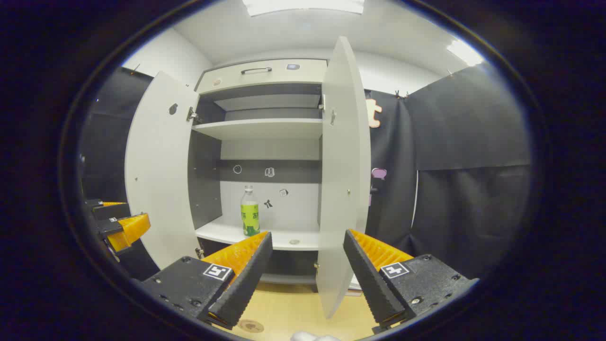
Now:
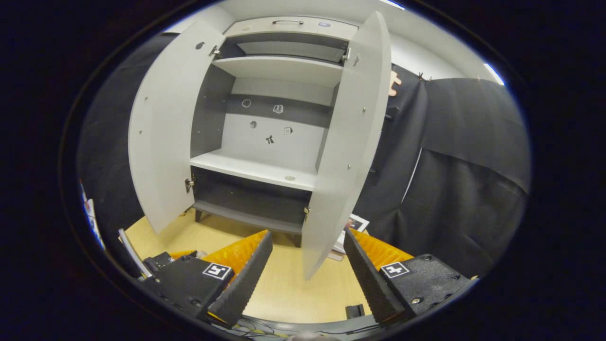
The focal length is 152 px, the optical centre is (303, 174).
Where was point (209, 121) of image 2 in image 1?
[204, 189]
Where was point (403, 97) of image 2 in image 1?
[387, 124]
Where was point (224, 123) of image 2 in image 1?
[220, 192]
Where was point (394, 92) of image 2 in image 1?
[377, 122]
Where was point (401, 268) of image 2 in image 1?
on the gripper
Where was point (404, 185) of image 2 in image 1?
[410, 211]
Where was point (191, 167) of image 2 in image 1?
[198, 239]
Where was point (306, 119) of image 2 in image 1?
[298, 178]
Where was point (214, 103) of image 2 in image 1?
[205, 170]
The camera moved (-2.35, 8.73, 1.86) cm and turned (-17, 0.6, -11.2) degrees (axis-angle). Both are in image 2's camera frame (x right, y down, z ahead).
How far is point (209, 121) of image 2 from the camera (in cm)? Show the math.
In image 1: (204, 189)
Lens distortion: too large to triangulate
Depth by eye ≈ 49.1 cm
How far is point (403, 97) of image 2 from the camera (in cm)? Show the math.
In image 1: (387, 124)
Lens distortion: too large to triangulate
Depth by eye ≈ 75.6 cm
